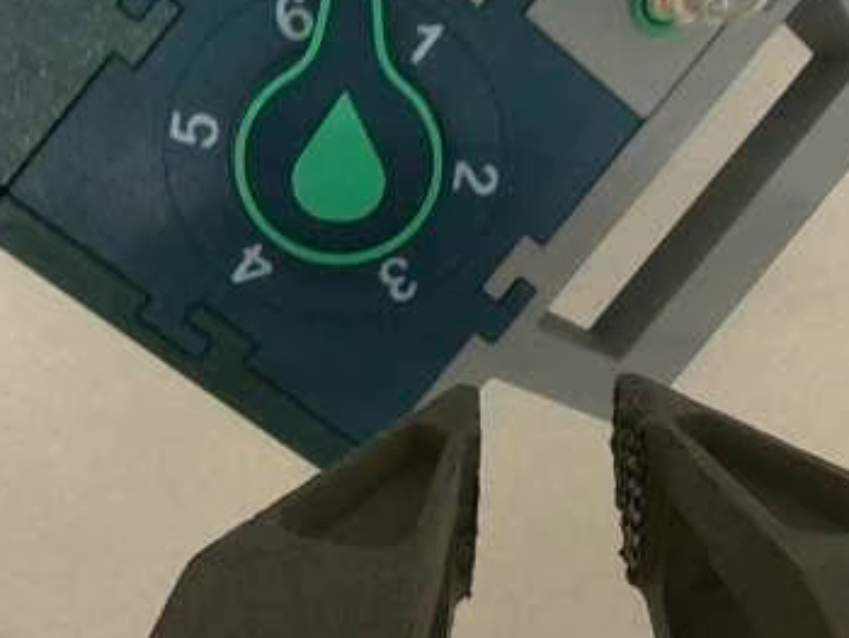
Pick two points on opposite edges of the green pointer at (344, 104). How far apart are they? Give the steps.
Real size ≈ 3.7 cm
Endpoints: (233, 142), (410, 82)
Size in the image = √((410 − 233)² + (142 − 82)²) = 187 px
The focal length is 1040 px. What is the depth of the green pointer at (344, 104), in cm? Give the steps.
Distance from the camera = focal length × real size / size in the image = 1040 × 3.7 / 187 = 20.6 cm
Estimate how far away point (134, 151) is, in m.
0.22
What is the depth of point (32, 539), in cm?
31.9
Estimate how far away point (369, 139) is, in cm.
20.6
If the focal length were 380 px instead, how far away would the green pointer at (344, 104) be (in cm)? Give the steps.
Distance from the camera = focal length × real size / size in the image = 380 × 3.7 / 187 = 7.5 cm
